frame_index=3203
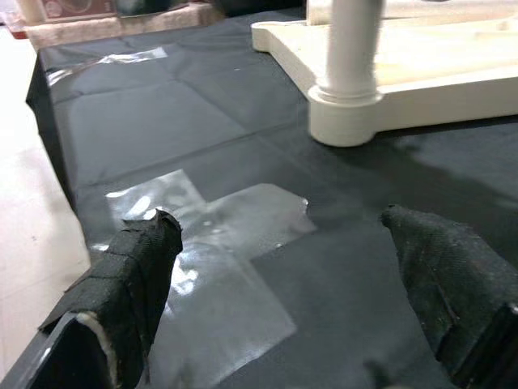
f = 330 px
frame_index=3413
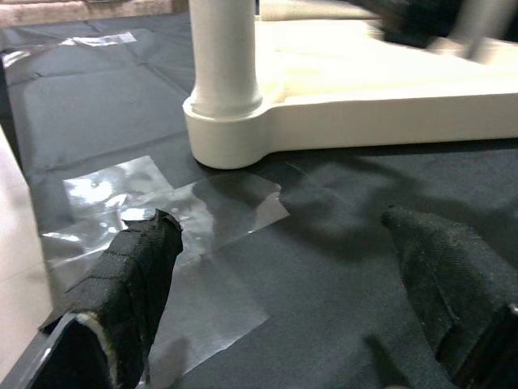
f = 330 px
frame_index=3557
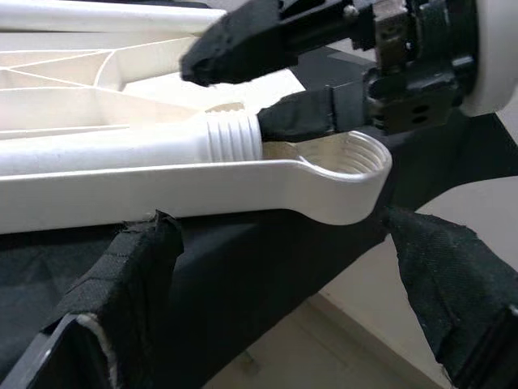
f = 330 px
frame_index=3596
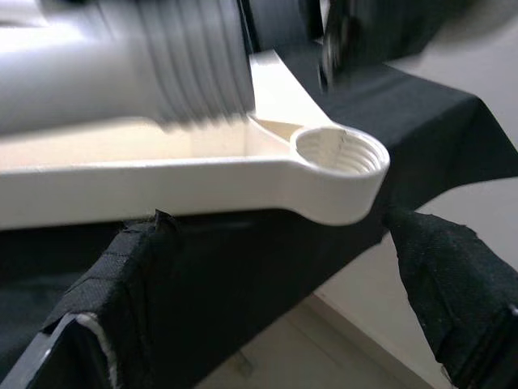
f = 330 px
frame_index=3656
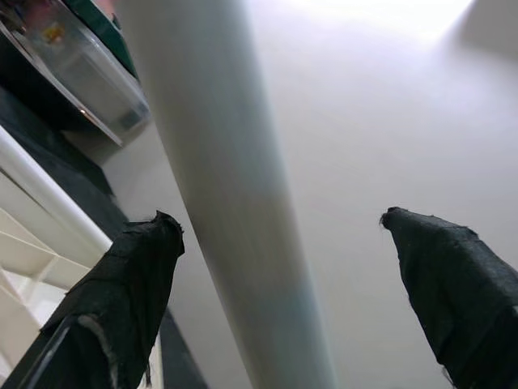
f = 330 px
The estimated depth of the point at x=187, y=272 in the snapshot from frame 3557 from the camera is 17.4 cm.
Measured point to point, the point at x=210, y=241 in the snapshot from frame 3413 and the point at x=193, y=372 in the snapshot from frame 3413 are 6.0 cm apart.
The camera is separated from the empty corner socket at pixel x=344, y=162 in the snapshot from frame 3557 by 21.1 cm.
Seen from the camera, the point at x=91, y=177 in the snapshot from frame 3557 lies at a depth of 16.7 cm.
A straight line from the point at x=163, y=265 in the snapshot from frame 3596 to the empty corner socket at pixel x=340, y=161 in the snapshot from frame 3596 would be 16.3 cm long.
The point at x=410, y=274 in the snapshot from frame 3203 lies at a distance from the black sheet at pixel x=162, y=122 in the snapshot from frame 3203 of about 26.4 cm.
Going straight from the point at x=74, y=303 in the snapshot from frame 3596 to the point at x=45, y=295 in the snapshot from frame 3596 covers 11.4 cm.
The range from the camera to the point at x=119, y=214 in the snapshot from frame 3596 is 18.4 cm.
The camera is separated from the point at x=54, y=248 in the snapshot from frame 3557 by 17.6 cm.
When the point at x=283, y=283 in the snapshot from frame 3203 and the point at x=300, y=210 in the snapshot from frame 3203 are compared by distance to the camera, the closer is the point at x=283, y=283 in the snapshot from frame 3203.
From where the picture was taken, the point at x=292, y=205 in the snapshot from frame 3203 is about 19.6 cm away.
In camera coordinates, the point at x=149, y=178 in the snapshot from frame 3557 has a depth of 17.3 cm.
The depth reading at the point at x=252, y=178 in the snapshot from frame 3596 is 18.1 cm.
